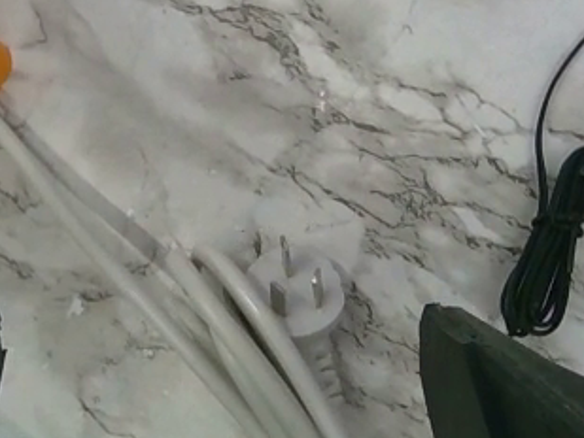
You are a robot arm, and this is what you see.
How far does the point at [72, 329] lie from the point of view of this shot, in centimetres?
~29.2 centimetres
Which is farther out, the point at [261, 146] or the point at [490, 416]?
The point at [261, 146]
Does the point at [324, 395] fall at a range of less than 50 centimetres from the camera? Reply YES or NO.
YES
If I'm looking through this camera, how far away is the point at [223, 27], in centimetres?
~28.0 centimetres
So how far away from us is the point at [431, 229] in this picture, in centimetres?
~26.4 centimetres
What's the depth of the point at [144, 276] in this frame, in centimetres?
~28.5 centimetres
